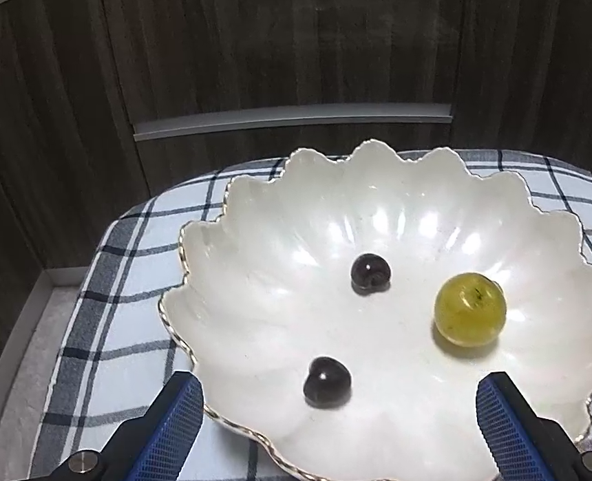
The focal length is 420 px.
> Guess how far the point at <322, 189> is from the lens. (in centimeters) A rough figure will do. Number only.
35
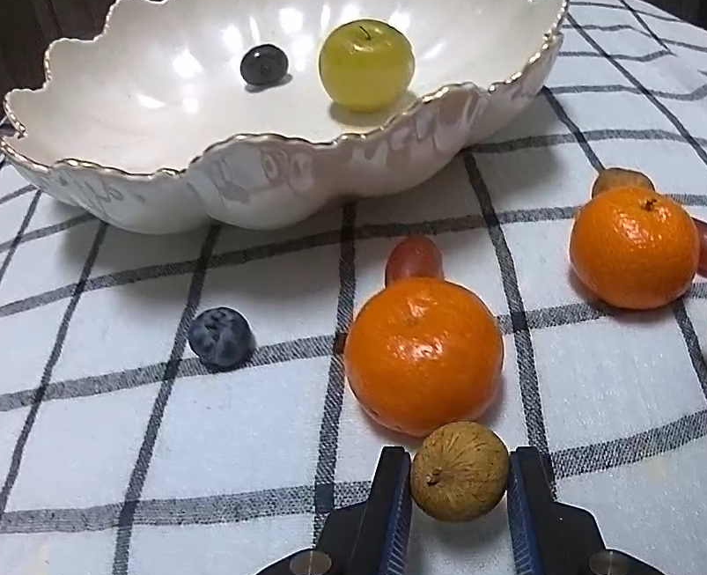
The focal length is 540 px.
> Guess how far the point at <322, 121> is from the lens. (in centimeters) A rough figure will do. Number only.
27
